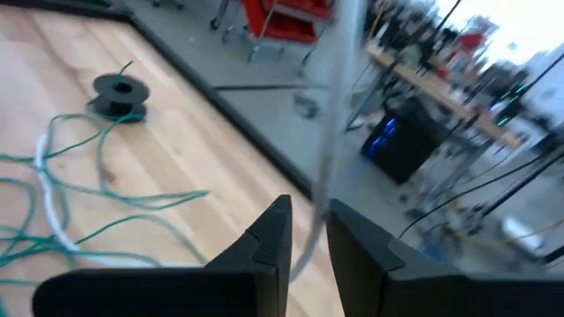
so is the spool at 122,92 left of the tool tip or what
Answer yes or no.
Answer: Yes
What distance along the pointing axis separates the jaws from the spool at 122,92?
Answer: 0.303 meters
